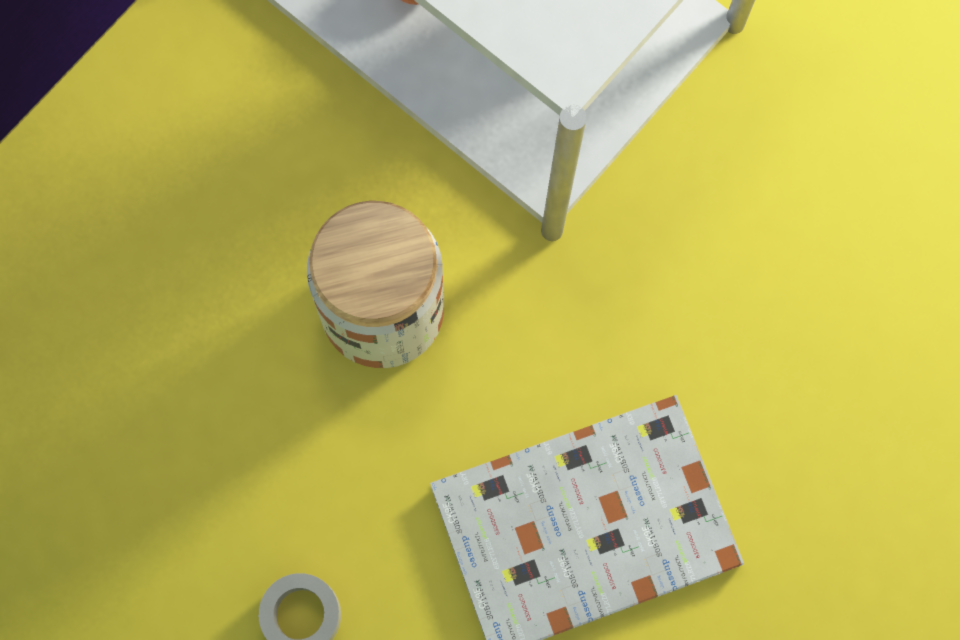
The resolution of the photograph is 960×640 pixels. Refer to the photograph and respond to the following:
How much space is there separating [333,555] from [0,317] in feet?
0.90

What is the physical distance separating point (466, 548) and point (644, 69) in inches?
13.84

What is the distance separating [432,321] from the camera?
3.222 feet

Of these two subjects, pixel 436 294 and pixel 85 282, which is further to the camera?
pixel 85 282

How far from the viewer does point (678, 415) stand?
1.01m

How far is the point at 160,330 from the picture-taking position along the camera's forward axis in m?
1.04

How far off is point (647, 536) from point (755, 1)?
0.39 meters

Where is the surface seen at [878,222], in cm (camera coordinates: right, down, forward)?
(27.2, -6.7, 106.2)

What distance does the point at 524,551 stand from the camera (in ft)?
3.25

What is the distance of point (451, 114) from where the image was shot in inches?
41.94

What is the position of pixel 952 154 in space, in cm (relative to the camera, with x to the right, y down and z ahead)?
(32.7, -11.4, 107.5)

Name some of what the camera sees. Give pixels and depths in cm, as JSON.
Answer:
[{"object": "jar", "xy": [377, 283], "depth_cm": 92.5}]

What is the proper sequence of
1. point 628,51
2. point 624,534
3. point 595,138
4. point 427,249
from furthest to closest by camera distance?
1. point 595,138
2. point 624,534
3. point 427,249
4. point 628,51

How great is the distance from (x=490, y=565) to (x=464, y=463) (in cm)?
7.1

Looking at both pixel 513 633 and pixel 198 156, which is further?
pixel 198 156

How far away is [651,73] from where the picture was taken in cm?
107.4

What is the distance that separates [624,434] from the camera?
39.79 inches

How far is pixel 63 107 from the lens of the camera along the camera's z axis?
3.531 feet
